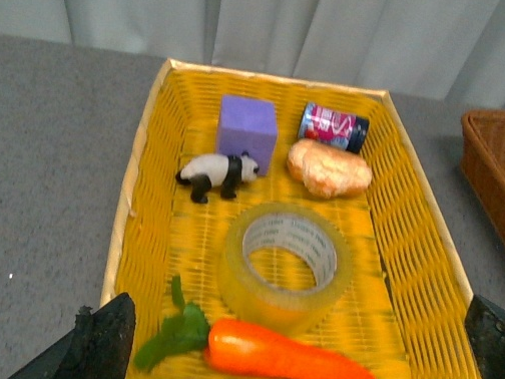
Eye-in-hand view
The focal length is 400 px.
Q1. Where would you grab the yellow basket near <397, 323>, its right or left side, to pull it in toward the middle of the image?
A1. left

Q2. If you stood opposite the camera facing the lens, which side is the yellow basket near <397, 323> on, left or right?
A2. left

